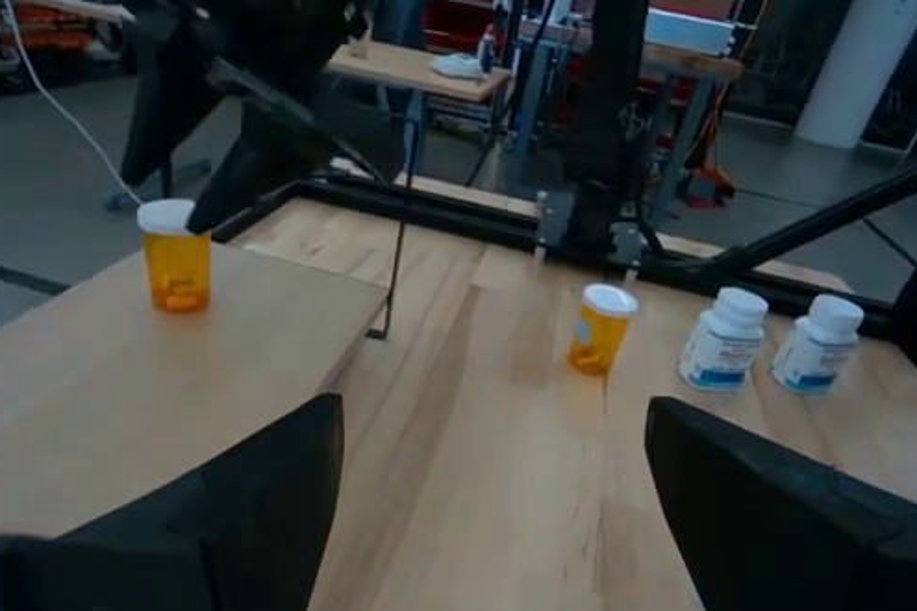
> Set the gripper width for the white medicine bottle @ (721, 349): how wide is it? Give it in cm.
Something like 5.3 cm.
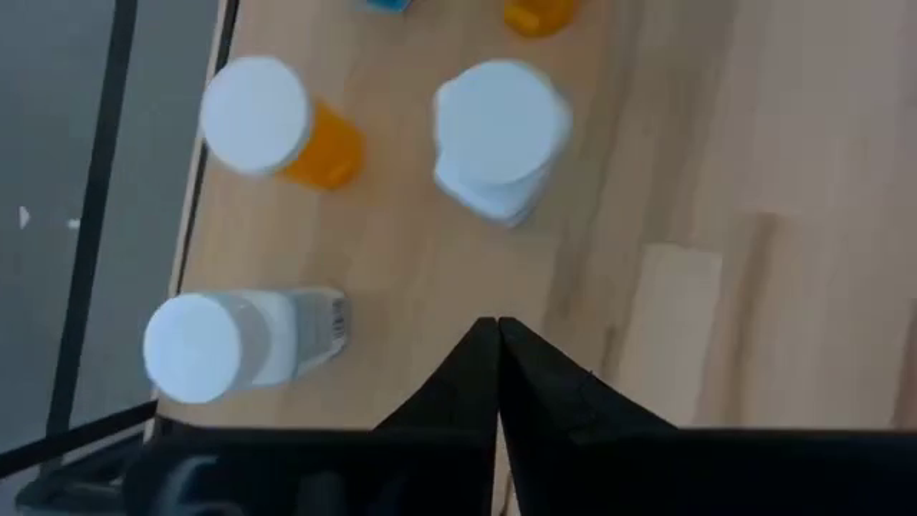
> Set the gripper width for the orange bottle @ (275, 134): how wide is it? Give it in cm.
Something like 4.0 cm.
